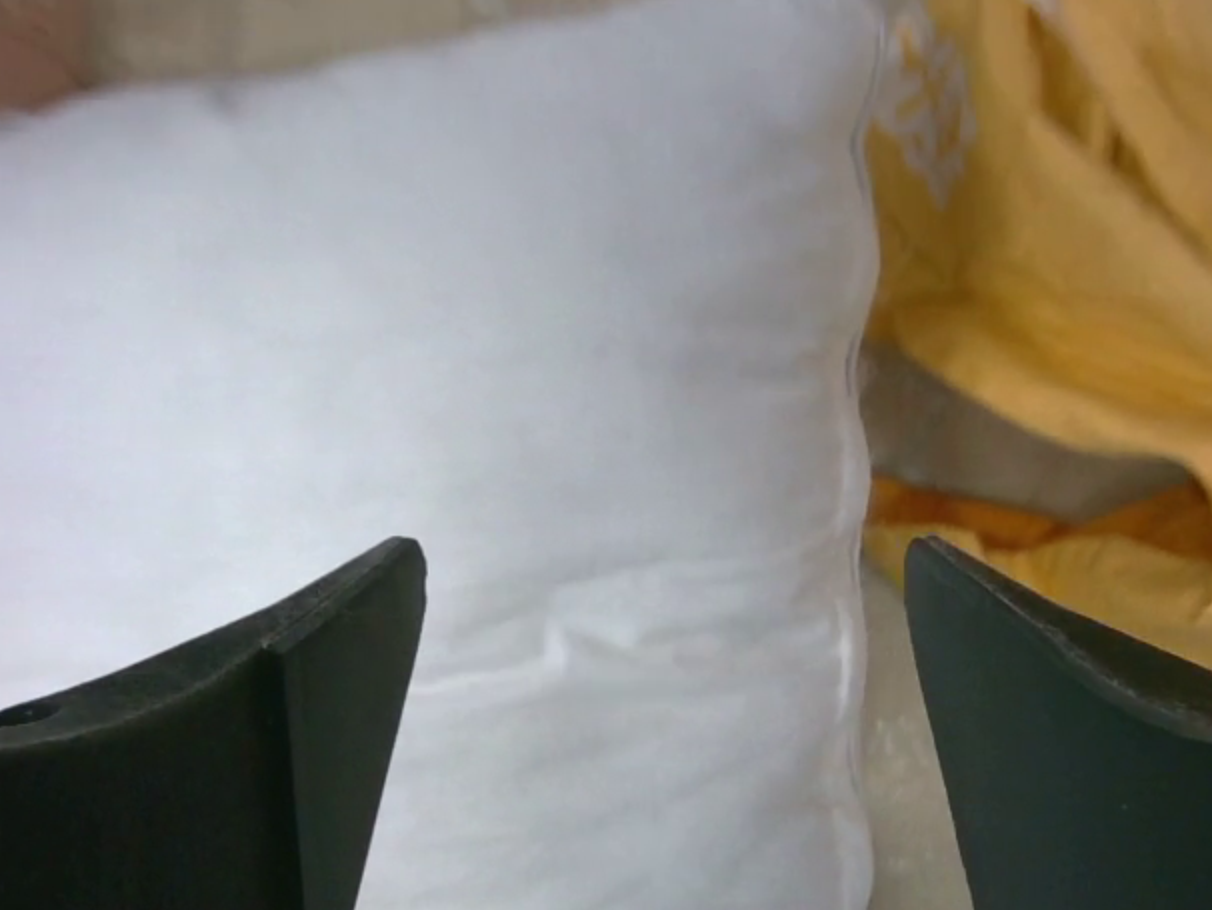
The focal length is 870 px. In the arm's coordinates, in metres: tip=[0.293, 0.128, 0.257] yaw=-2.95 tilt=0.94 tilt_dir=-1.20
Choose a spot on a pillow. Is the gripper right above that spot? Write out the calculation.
Pillow: pixel (435, 293)
Spot straight below the gripper: (738, 530)
Gap right in the image: about -0.075 m
Gap up in the image: about 0.063 m
Image right, in the arm's axes = (cos(yaw), sin(yaw)) = (cos(-2.95), sin(-2.95)) = (-0.982, -0.190)
Image up, in the arm's axes = (-sin(yaw), cos(yaw)) = (0.190, -0.982)
Move = gap right * image right + gap up * image up = -0.075 * (-0.982, -0.190) + 0.063 * (0.190, -0.982) = (0.086, -0.048) m
Goal = tip + move = (0.293, 0.128) + (0.086, -0.048) = (0.379, 0.080) m
Distance to move = sqrt(0.086^2 + (-0.048)^2) = 0.098 m
Lined up (within 0.02 m)? 0.098 >= 0.02, so no
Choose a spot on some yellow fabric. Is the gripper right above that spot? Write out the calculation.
Yellow fabric: pixel (1183, 153)
Spot straight below the gripper: (738, 530)
Gap right in the image: about 0.131 m
Gap up in the image: about 0.116 m
Image right, in the arm's axes = (cos(yaw), sin(yaw)) = (cos(-2.95), sin(-2.95)) = (-0.982, -0.190)
Image up, in the arm's axes = (-sin(yaw), cos(yaw)) = (0.190, -0.982)
Move = gap right * image right + gap up * image up = 0.131 * (-0.982, -0.190) + 0.116 * (0.190, -0.982) = (-0.107, -0.139) m
Goal = tip + move = (0.293, 0.128) + (-0.107, -0.139) = (0.186, -0.011) m
Distance to move = sqrt((-0.107)^2 + (-0.139)^2) = 0.175 m
Lined up (within 0.02 m)? 0.175 >= 0.02, so no
